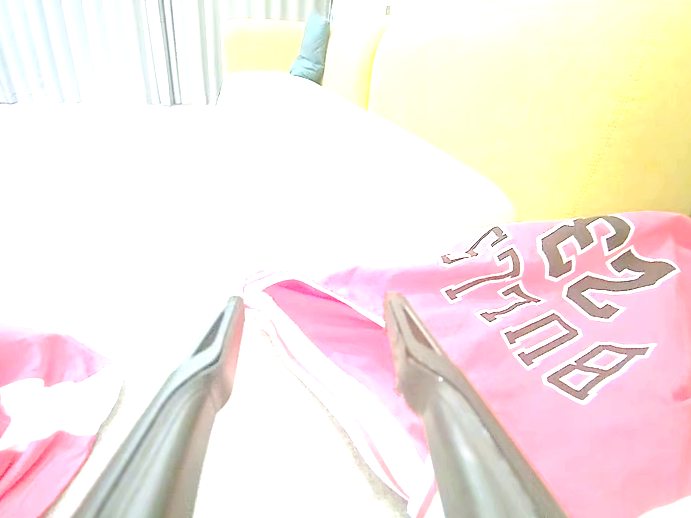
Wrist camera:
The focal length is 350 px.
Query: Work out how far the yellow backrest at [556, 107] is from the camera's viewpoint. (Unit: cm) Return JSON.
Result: {"answer_cm": 63.2}
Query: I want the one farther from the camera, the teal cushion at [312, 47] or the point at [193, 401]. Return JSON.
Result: {"answer": "teal cushion at [312, 47]"}
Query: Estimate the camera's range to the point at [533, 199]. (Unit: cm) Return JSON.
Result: {"answer_cm": 68.5}
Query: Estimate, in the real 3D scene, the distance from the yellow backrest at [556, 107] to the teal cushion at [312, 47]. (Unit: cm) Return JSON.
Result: {"answer_cm": 188.4}
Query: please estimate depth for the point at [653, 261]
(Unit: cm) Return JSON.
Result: {"answer_cm": 27.8}
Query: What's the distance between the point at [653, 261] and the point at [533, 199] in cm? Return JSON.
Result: {"answer_cm": 43.7}
